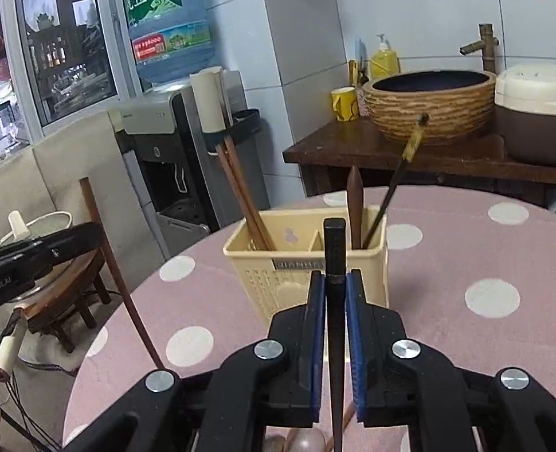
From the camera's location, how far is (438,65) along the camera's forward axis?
1.012m

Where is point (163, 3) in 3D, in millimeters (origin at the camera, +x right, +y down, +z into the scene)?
(-354, -610, 821)

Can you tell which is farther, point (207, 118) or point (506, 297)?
point (207, 118)

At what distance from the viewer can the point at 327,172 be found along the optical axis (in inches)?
39.02

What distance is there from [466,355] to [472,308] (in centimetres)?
7.1

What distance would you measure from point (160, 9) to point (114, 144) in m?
0.486

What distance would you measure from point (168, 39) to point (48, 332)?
0.824 meters

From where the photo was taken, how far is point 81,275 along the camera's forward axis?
0.636 meters

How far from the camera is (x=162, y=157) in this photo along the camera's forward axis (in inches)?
41.40

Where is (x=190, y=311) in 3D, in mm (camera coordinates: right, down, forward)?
(-132, 126, 501)

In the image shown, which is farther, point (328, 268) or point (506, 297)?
point (506, 297)

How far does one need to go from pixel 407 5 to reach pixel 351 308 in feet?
3.983

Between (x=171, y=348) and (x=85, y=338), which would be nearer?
(x=171, y=348)

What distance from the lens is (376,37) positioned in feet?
3.577

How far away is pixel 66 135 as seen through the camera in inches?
38.19

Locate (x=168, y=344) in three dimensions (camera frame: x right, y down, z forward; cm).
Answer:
(-15.2, 16.2, 44.9)

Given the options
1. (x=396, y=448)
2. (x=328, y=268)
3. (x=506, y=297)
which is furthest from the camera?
(x=506, y=297)

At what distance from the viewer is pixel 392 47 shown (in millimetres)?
1077

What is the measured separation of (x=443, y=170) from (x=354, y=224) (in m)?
0.533

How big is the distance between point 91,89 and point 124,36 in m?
0.220

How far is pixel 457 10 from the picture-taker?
34.09 inches

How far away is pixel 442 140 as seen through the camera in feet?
2.523

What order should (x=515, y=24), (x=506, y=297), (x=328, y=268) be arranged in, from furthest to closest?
(x=515, y=24) > (x=506, y=297) > (x=328, y=268)
